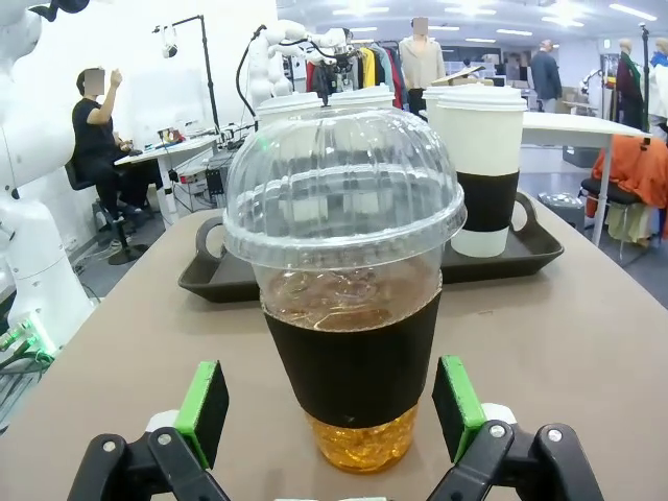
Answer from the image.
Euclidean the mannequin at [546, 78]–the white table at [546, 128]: 436.6 cm
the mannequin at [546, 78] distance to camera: 451.1 cm
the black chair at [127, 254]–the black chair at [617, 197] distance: 360.1 cm
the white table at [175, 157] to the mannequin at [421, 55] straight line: 278.4 cm
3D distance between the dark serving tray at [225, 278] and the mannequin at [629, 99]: 444.8 cm
